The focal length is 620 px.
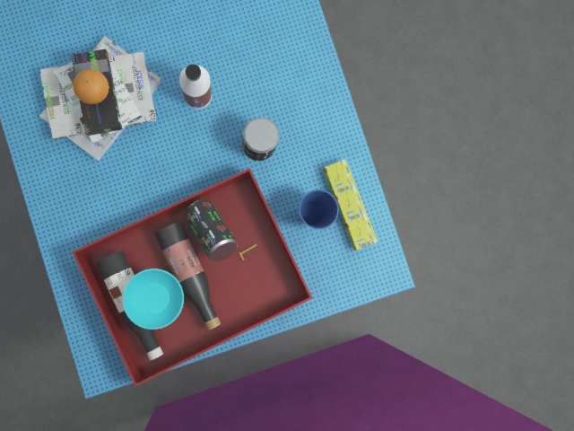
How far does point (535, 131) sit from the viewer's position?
7.480 feet

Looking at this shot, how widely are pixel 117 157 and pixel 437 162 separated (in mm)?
1275

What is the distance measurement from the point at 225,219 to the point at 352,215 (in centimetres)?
27.4

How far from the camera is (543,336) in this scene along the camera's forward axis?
2.227m

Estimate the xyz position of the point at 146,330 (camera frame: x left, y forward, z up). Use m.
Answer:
(0.289, 1.275, -0.237)

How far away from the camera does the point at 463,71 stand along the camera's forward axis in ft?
7.453

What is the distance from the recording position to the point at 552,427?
2206mm

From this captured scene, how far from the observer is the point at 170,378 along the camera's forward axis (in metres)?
2.100

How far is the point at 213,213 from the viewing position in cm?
126.7

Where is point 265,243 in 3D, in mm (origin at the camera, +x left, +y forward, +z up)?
(46, 1356, -62)

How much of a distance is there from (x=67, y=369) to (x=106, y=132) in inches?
43.12

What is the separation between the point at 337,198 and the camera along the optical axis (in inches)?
52.98

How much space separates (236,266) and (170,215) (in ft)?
0.586

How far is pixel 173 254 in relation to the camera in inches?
50.35

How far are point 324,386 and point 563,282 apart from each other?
3.607 feet

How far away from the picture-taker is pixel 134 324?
126.5cm

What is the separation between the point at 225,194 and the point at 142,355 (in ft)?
1.266

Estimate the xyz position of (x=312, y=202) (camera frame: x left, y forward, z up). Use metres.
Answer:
(-0.056, 1.371, 0.029)
